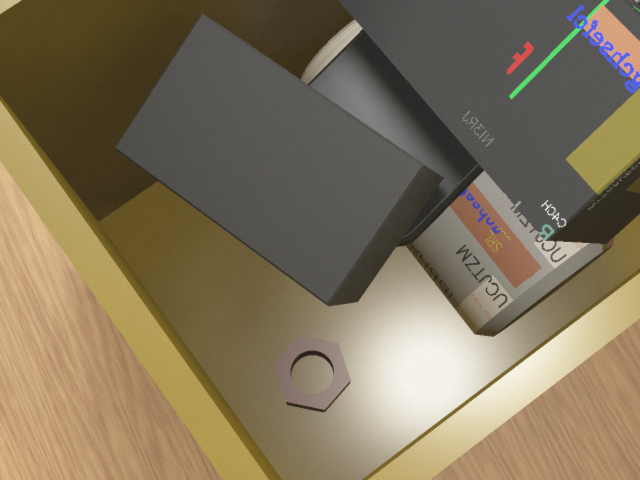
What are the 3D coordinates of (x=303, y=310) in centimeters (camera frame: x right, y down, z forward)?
(-0.8, 3.5, 53.0)

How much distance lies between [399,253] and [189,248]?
10.5cm

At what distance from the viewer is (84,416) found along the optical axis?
52.1 cm

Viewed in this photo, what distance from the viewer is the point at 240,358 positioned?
1.721 ft

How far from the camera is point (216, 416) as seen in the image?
11.93 inches

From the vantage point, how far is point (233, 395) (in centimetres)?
52.0

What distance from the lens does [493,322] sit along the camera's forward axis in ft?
1.55

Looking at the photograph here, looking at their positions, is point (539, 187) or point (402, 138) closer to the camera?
point (539, 187)

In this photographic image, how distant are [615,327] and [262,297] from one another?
9.83 inches

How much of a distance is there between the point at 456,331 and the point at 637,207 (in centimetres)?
15.5

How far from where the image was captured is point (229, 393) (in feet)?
1.71

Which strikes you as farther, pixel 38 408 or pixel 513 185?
pixel 38 408

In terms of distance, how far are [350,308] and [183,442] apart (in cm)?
10.4

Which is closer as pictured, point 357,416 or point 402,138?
point 402,138

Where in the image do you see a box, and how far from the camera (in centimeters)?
[277, 164], 35.9 centimeters

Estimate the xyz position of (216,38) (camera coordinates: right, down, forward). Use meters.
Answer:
(-0.035, -0.068, 0.365)

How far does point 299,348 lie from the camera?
50.9cm

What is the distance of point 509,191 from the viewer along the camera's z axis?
361mm
